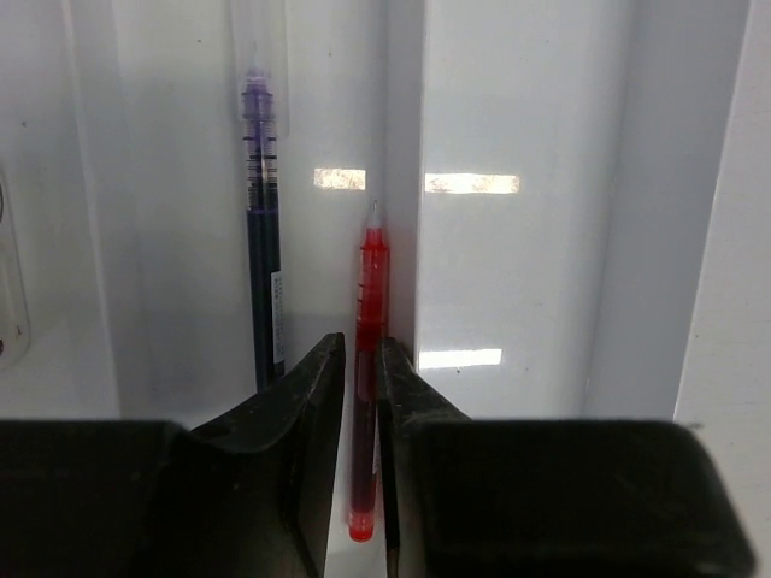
Prompt: How far is it, along the gripper's heading, from the fingertips to the red pen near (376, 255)?
A) 4.6 centimetres B) 2.5 centimetres
Response: B) 2.5 centimetres

Prompt: is it lined up with the red pen within 4 centimetres or not
A) No B) Yes
Response: B) Yes

